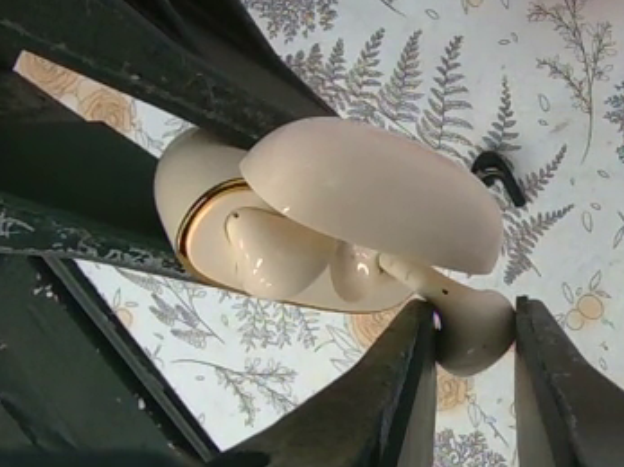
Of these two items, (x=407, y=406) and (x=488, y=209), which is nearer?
(x=407, y=406)

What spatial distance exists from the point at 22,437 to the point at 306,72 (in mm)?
243

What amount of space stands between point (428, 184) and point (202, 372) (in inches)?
12.31

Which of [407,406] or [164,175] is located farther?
[164,175]

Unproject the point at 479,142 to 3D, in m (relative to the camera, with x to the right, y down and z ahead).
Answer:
(0.080, -0.043, 0.363)

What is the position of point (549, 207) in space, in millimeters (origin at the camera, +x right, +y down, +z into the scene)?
(112, -12, 356)

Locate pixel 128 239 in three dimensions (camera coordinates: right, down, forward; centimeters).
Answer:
(-3.1, 0.1, 14.5)

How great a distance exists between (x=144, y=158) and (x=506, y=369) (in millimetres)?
249

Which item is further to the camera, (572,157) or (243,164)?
(572,157)

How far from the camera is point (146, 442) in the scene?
0.430 meters

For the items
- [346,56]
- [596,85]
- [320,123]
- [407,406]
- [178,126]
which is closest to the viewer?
[407,406]

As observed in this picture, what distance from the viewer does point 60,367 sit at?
43.9 cm

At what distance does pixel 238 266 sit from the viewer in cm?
13.3

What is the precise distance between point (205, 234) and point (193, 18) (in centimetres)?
4.8

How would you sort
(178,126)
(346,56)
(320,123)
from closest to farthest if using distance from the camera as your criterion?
(320,123) → (346,56) → (178,126)

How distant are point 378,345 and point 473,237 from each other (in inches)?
1.03

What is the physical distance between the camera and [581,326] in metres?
0.357

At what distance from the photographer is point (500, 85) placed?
0.357m

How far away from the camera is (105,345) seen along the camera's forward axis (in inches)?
16.98

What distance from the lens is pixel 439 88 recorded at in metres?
0.366

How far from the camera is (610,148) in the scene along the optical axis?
34.4 centimetres

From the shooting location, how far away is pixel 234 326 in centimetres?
40.9

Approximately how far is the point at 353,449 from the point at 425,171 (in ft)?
0.184
